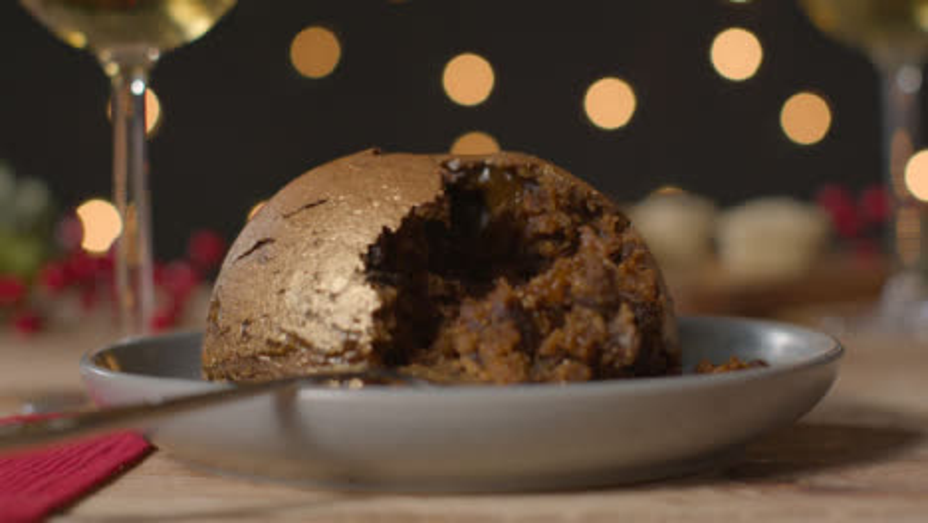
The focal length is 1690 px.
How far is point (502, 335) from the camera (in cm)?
48.3
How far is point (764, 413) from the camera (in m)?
0.45
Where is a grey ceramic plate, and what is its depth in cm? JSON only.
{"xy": [486, 418], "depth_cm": 41.9}
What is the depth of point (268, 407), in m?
0.43
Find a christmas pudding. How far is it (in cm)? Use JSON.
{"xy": [441, 278], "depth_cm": 51.2}
